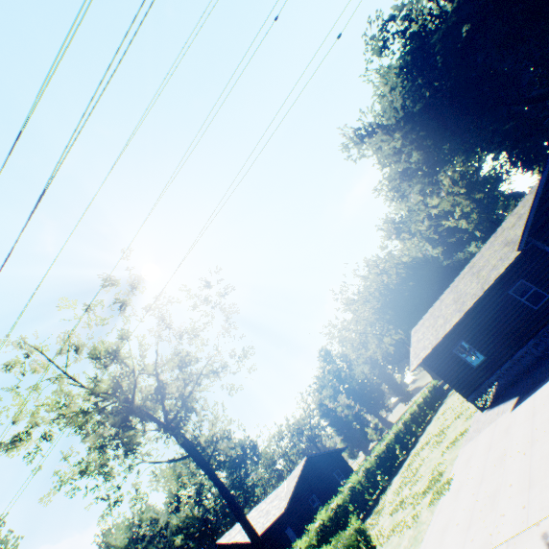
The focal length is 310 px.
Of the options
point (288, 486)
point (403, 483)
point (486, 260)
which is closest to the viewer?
point (486, 260)

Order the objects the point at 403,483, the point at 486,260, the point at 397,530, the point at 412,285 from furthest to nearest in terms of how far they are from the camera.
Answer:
the point at 412,285 → the point at 403,483 → the point at 486,260 → the point at 397,530

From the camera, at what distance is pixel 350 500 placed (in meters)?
25.9

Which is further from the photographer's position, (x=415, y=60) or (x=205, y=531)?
(x=205, y=531)

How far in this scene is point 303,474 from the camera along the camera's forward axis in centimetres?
3398

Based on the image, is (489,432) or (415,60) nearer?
(489,432)

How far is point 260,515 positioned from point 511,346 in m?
28.1

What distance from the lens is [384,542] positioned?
15.5m

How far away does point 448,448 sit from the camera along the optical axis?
19637 millimetres

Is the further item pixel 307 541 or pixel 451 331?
pixel 307 541

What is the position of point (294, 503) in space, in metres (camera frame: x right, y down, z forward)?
(1.94, 22.97, 30.99)

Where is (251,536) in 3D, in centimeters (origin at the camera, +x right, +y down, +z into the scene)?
(-142, 1627, 1920)

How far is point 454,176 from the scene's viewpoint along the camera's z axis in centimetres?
4639

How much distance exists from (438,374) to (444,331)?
351 cm

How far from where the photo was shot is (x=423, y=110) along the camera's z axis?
38.8m

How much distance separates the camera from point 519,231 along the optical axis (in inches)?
736

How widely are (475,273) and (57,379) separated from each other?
28022 millimetres

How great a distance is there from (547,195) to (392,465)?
94.1 ft

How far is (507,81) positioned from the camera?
30781 mm

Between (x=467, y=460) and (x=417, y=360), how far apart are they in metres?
6.96

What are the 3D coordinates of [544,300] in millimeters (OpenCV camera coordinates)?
(15197, 1483, 17418)

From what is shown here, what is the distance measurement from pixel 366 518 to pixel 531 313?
62.5ft

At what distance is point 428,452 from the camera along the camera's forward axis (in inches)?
936
